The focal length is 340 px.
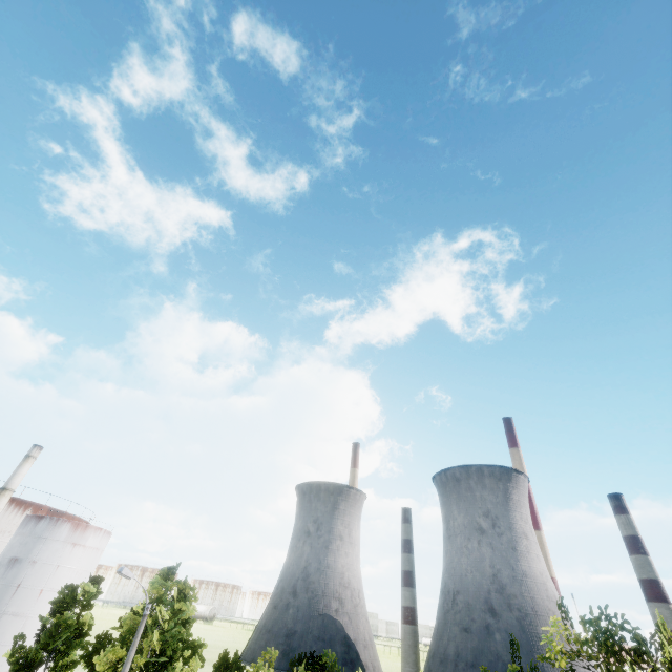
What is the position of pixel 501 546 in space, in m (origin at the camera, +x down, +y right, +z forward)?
(46.33, 36.39, 73.94)

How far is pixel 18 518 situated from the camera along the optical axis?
7306 cm

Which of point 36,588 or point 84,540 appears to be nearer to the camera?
point 36,588

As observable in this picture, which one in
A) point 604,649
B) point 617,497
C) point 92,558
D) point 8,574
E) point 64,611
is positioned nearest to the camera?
point 604,649

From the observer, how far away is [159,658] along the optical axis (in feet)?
70.3

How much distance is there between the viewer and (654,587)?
64375 millimetres

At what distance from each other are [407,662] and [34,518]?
84.5 meters

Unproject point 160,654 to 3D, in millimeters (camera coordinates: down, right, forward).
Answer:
(19384, -10698, 20438)

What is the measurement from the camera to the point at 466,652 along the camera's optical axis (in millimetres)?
63000

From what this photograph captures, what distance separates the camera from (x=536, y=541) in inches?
3071

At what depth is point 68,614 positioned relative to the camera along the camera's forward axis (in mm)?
26938

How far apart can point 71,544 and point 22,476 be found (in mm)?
12691

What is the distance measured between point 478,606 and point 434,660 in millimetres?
13941

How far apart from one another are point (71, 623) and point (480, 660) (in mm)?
68404

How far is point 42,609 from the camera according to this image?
4656cm

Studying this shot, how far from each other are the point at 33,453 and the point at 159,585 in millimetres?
44716

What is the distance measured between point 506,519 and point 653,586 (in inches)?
1019

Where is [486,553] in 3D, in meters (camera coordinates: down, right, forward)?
(47.82, 33.07, 73.75)

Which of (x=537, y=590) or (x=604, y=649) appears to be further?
(x=537, y=590)

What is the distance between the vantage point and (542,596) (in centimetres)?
6756

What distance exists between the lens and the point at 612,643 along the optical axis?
1153cm

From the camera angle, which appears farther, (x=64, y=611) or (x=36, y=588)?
(x=36, y=588)

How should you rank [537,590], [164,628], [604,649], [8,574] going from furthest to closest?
1. [537,590]
2. [8,574]
3. [164,628]
4. [604,649]
